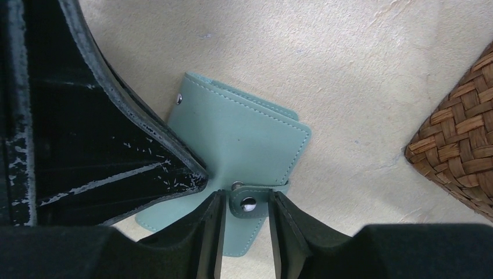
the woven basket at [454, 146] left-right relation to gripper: right
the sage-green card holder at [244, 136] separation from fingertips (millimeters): 39
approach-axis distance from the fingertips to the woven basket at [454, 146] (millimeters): 19
